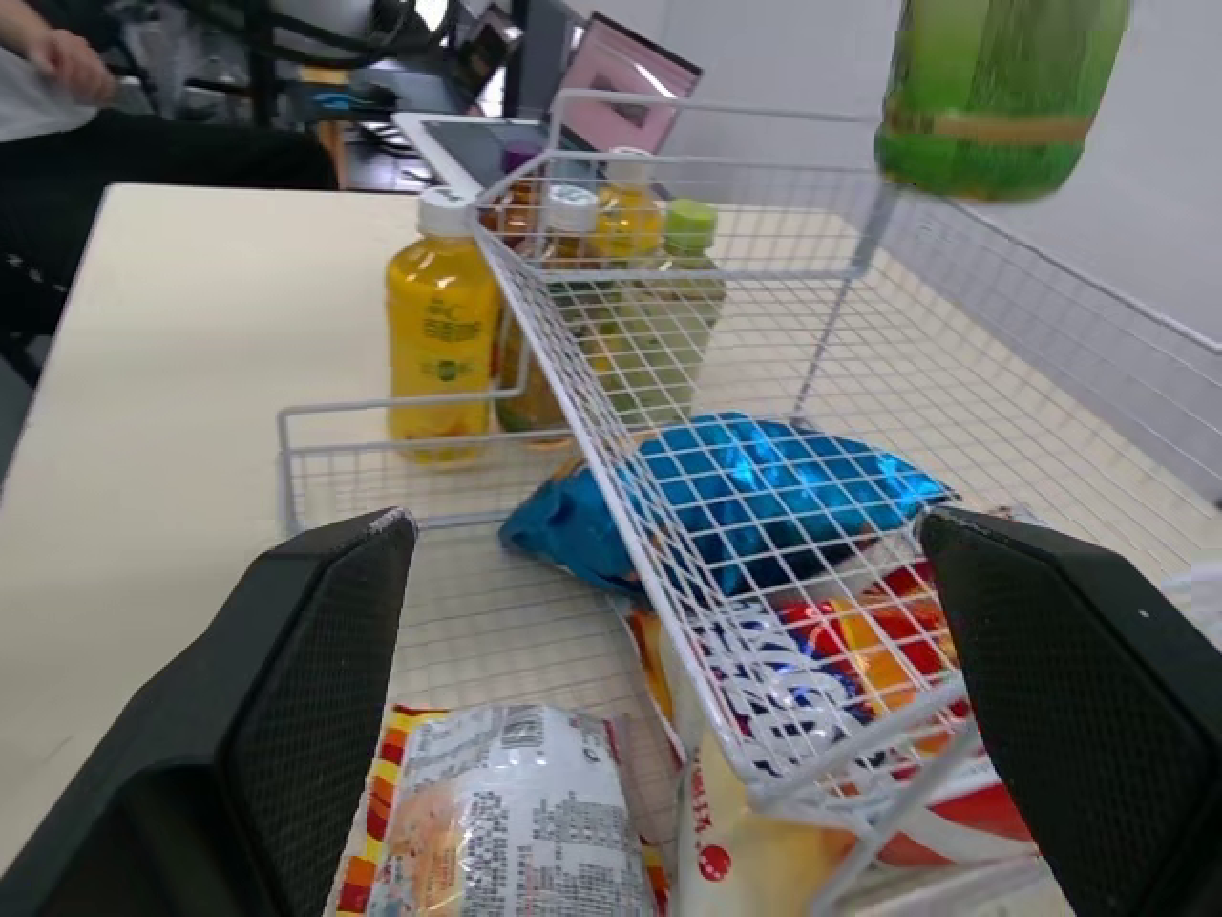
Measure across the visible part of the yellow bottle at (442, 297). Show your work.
Physical size ≈ 12.8 cm
Edge pixels: (442, 188), (442, 436)
Apparent size = 436 - 188 = 248 px
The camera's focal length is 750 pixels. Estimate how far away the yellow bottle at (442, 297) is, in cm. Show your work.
Distance = focal length × physical size / apparent size = 750 × 12.8 / 248 = 38.7 cm
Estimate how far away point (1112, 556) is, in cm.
7.6
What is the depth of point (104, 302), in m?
0.505
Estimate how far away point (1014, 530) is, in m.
0.087
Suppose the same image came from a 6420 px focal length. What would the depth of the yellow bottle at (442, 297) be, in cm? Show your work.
Distance = focal length × physical size / apparent size = 6420 × 12.8 / 248 = 331.4 cm
